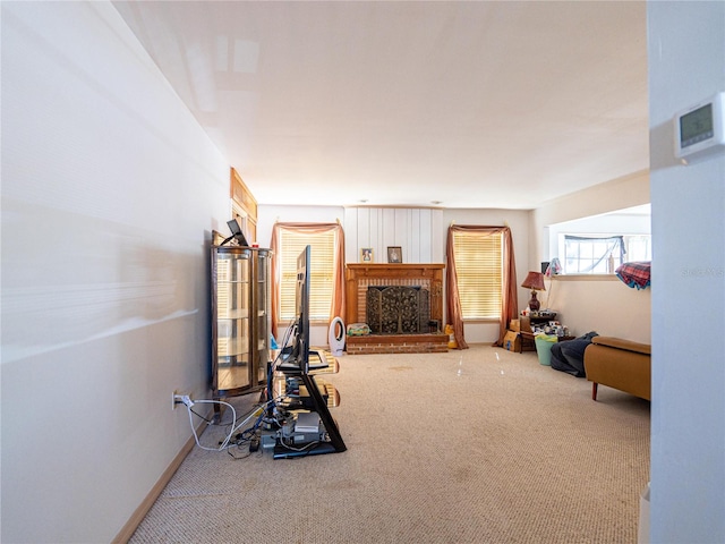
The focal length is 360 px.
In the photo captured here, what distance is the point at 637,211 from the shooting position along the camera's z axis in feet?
16.3

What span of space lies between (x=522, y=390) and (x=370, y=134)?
295 cm

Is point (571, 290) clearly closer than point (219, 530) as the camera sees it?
No

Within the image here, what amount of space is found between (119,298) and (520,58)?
2.29 meters

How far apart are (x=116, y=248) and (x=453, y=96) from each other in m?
2.08

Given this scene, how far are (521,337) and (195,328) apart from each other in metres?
4.87

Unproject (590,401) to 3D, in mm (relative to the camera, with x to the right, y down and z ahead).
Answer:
(2151, 1222, 3432)

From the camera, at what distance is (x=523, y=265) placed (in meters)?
6.45

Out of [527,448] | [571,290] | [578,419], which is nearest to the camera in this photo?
[527,448]

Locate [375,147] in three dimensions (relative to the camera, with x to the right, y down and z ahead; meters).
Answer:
(0.12, -1.12, 3.29)

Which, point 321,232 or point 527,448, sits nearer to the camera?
point 527,448

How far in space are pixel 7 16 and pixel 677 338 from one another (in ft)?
6.10

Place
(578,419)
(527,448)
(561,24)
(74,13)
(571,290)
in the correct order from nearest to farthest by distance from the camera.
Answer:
1. (74,13)
2. (561,24)
3. (527,448)
4. (578,419)
5. (571,290)

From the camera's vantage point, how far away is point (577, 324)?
17.2ft

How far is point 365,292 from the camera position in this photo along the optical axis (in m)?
5.91

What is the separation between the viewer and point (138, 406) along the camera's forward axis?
1762mm

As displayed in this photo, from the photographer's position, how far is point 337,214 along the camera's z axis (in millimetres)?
6043

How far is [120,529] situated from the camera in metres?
1.56

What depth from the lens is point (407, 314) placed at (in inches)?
234

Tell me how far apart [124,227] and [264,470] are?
1575 mm

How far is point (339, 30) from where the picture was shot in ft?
5.59

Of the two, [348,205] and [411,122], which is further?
[348,205]

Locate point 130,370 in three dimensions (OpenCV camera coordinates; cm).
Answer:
(-107, 45, 169)
